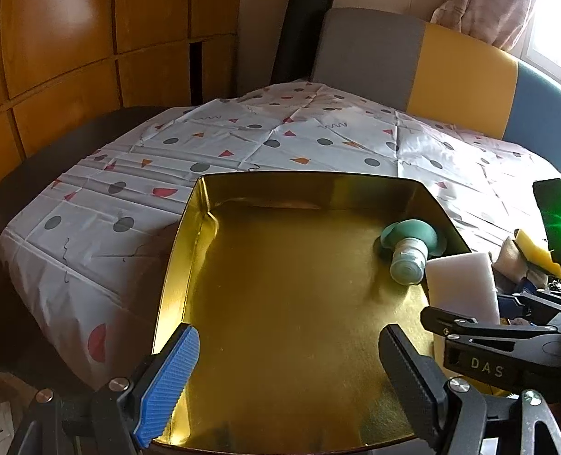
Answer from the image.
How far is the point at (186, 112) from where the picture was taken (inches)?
approx. 24.9 in

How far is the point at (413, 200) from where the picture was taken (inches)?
approx. 13.2 in

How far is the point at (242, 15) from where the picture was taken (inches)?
approx. 45.4 in

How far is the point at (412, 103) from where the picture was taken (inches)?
approx. 33.9 in

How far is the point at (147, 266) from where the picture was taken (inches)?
approx. 10.6 in

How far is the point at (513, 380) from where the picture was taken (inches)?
approx. 3.3 in

